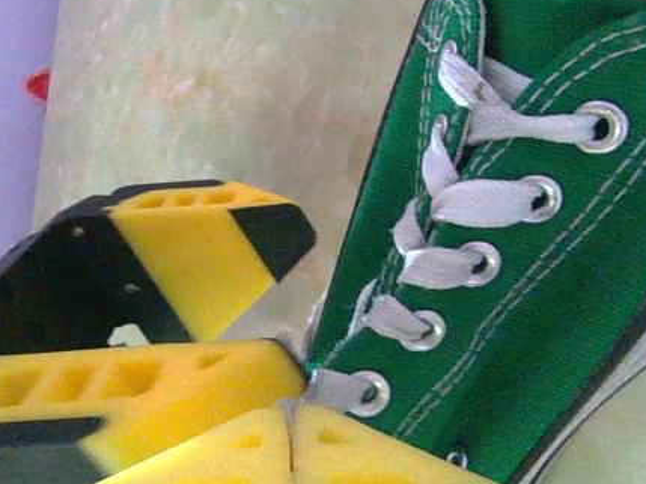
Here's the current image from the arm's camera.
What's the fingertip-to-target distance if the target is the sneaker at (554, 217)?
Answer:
About 62mm
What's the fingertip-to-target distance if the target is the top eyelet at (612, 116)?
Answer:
About 76mm
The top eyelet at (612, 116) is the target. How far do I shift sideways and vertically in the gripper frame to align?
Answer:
Right by 55mm; up by 44mm
